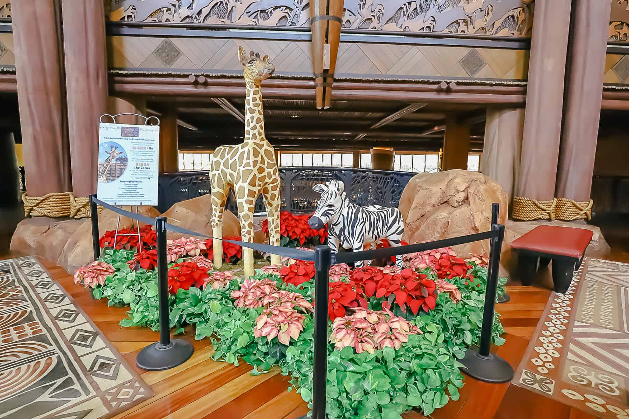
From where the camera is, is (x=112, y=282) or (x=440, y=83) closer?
(x=112, y=282)

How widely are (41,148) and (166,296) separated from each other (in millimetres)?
3582

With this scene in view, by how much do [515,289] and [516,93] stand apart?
9.46 ft

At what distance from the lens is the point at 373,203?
19.0 ft

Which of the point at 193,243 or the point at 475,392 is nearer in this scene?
the point at 475,392

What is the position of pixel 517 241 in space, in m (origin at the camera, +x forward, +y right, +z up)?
(3.44, 2.15, -0.34)

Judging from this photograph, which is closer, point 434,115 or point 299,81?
point 299,81

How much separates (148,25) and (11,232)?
13.9 feet

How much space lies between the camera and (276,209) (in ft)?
9.61

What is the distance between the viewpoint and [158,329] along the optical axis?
236 centimetres

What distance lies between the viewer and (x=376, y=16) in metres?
4.44

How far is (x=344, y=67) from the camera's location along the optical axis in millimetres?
4465

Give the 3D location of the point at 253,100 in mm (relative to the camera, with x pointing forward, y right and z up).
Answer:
(2688, -503, 906)

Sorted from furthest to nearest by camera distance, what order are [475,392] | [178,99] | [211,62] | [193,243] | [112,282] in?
[178,99] → [211,62] → [193,243] → [112,282] → [475,392]

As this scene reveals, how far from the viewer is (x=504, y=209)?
352 cm

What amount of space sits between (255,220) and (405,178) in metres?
2.60

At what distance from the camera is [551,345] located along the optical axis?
7.43ft

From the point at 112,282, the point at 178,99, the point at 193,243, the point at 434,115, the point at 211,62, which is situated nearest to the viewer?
the point at 112,282

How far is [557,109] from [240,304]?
188 inches

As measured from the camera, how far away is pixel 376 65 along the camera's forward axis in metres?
4.48

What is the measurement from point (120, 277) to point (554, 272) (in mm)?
4143

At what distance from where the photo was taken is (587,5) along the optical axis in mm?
4250

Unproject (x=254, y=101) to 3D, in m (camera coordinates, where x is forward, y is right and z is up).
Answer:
(2.69, -0.49, 0.90)
